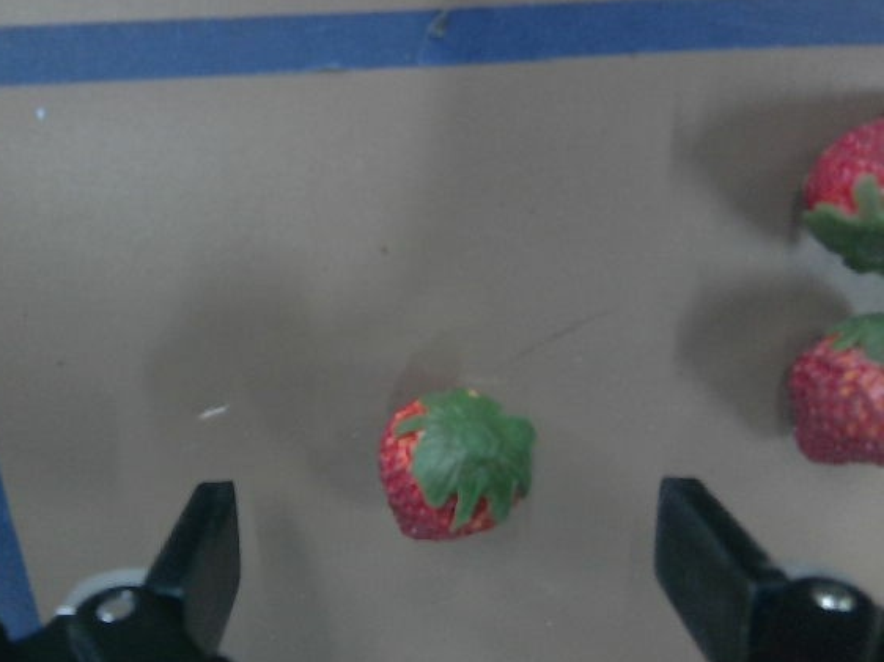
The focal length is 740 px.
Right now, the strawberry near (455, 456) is 2.4 centimeters from the gripper tips.
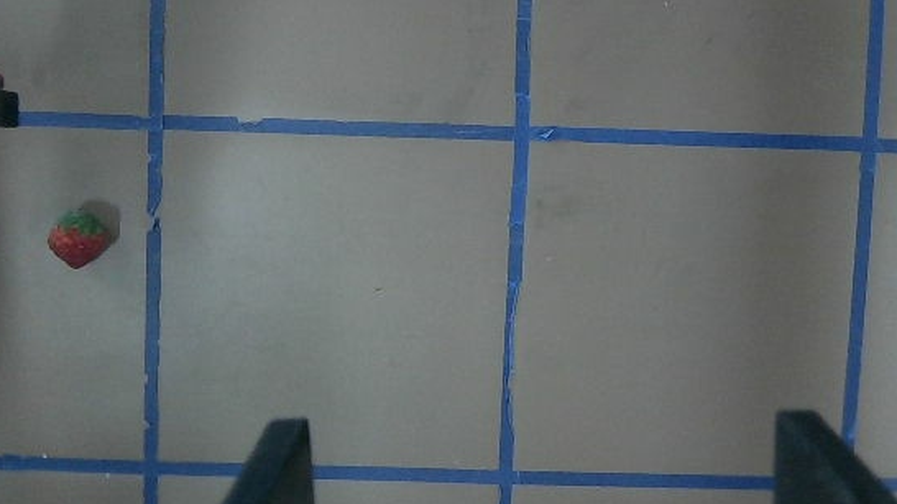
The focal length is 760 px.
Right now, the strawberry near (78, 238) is 41.6 centimeters from the gripper tips.
